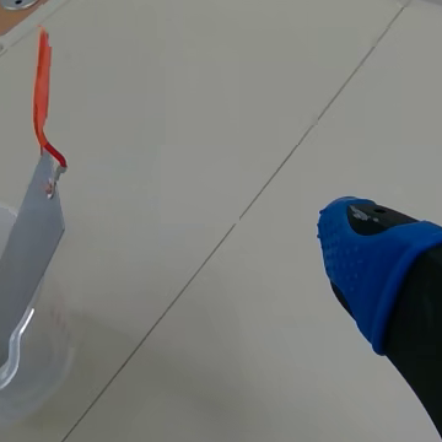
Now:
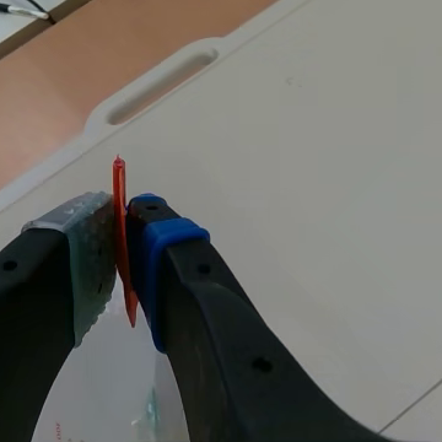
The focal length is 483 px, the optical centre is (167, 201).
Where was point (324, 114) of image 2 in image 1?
[98, 79]
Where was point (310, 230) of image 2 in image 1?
[96, 169]
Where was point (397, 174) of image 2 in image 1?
[160, 113]
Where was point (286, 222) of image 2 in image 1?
[76, 168]
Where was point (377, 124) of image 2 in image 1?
[141, 79]
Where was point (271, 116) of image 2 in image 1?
[55, 88]
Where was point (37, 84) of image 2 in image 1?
out of view
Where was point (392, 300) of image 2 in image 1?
[167, 205]
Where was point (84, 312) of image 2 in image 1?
on the gripper
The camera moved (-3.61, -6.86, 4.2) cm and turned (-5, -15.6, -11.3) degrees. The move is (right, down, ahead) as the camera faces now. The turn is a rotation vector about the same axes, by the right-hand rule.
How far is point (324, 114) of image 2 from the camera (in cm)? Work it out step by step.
Same point in image 1: (98, 79)
Lens distortion: small
Corrected for the turn = (98, 79) rotated by (5, 15.6, 11.3) degrees = (260, 34)
Disparity in y = 34 - 114 = -80 px
Pixels from centre = 34 - 201 = -167 px
Depth = (focal length · move down - pixels from centre · move ahead) / disparity = (483 · (-6.86) - (-167) · 4.2) / (-80) = (-3313.38 - (-701.4)) / (-80) = -2611.98 / (-80) = 32.6 cm
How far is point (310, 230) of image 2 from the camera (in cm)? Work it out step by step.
Same point in image 1: (96, 169)
Lens distortion: small
Corrected for the turn = (96, 169) rotated by (5, 15.6, 11.3) degrees = (239, 126)
Disparity in y = 126 - 230 = -104 px
Pixels from centre = 126 - 201 = -75 px
Depth = (focal length · move down - pixels from centre · move ahead) / disparity = (483 · (-6.86) - (-75) · 4.2) / (-104) = (-3313.38 - (-315)) / (-104) = -2998.38 / (-104) = 28.8 cm
